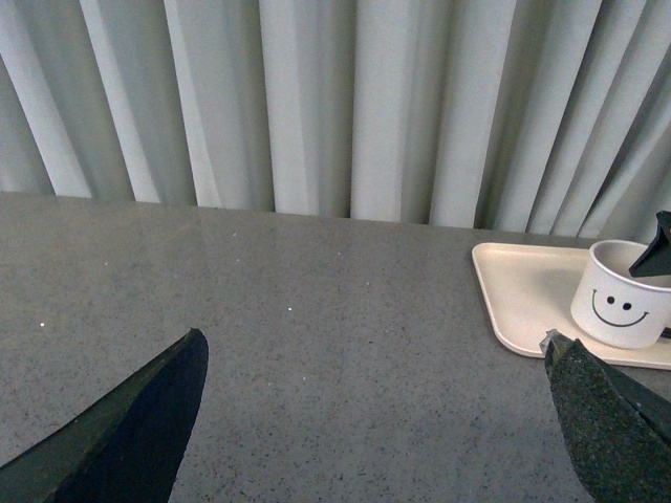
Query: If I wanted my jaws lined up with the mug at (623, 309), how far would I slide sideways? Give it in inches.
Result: 11.1 inches right
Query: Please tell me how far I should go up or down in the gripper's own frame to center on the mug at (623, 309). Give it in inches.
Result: 7.3 inches down
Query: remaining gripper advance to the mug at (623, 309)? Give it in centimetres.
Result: 25.7 centimetres
